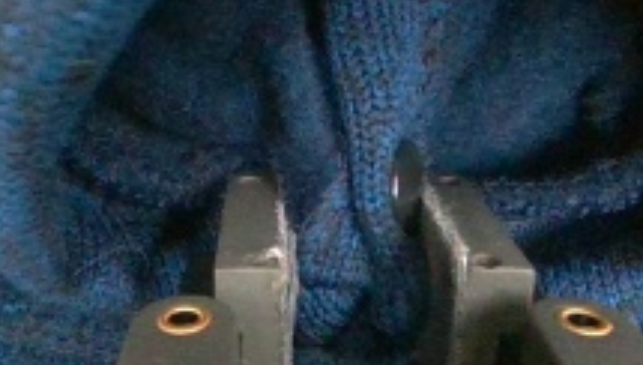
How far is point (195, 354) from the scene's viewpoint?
0.210 feet

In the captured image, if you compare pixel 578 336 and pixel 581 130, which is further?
pixel 581 130

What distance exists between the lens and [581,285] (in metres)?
0.10

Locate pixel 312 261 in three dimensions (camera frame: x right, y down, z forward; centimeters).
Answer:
(-0.1, 1.1, 9.3)

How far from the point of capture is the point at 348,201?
0.308 ft

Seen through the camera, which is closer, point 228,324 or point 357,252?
point 228,324

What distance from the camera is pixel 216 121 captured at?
0.311ft

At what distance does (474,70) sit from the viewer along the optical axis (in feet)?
0.31

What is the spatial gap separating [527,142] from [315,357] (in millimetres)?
45

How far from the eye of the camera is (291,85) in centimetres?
9.1

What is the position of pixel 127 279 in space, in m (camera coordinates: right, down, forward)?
(-0.029, 0.014, 0.094)

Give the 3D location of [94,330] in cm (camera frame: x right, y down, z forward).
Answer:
(-3.5, 2.2, 9.7)

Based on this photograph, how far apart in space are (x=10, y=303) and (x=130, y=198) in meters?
0.03

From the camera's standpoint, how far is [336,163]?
0.308 ft

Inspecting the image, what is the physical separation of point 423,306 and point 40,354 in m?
0.06

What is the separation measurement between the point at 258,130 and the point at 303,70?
12mm

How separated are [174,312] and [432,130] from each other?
0.156 feet

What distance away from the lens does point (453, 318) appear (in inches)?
3.06

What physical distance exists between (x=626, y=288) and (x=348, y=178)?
0.143ft

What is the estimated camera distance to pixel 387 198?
3.66 inches

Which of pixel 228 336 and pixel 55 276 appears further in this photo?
pixel 55 276
